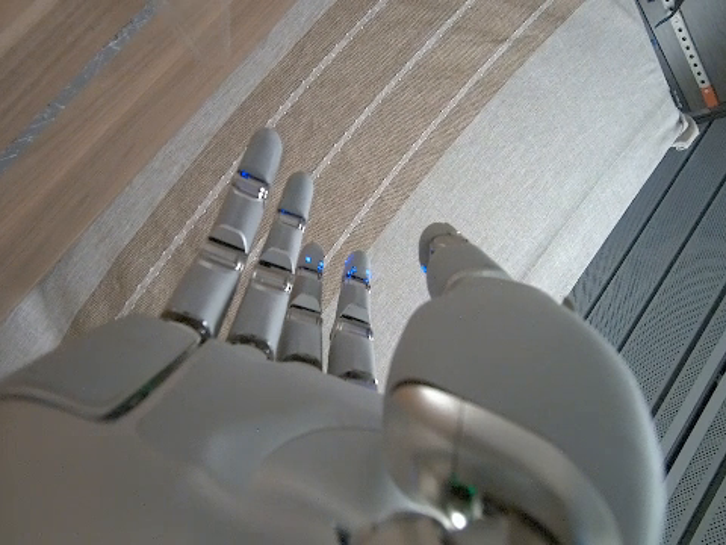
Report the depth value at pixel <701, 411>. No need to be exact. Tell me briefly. By my estimate, pixel <701, 411> is 1194 mm from the camera.
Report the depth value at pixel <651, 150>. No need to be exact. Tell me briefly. By my estimate, pixel <651, 150> is 918 mm from the camera.
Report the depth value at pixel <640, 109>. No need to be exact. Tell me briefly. By my estimate, pixel <640, 109> is 893 mm from the camera.
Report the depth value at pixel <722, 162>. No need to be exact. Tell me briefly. By my estimate, pixel <722, 162> is 1689 mm from the camera.
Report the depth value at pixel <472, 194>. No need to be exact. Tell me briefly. By my estimate, pixel <472, 194> is 731 mm from the camera.
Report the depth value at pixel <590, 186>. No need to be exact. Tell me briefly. By my estimate, pixel <590, 186> is 851 mm from the camera.
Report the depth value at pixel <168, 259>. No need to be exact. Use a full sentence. The estimated depth of pixel <168, 259> from the camera is 526 mm.
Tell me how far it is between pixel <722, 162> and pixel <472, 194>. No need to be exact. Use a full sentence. The direct distance between pixel <722, 162> and pixel <472, 194> works out to 1734 mm.
